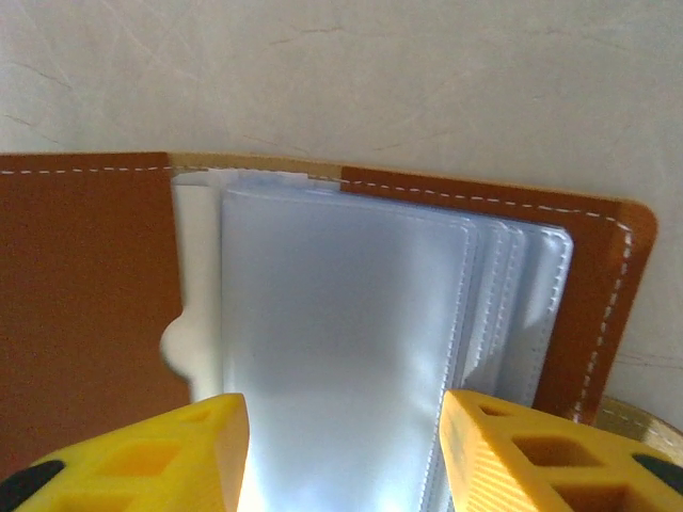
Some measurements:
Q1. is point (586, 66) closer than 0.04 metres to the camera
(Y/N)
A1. N

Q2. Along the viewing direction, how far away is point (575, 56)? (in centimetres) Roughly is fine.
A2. Point (575, 56) is at a depth of 7 centimetres.

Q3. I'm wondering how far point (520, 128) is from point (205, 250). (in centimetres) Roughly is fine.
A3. Point (520, 128) lies at a distance from point (205, 250) of about 8 centimetres.

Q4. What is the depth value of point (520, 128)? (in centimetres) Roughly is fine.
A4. From the lens, point (520, 128) is about 8 centimetres away.

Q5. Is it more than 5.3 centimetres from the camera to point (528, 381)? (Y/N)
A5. Y

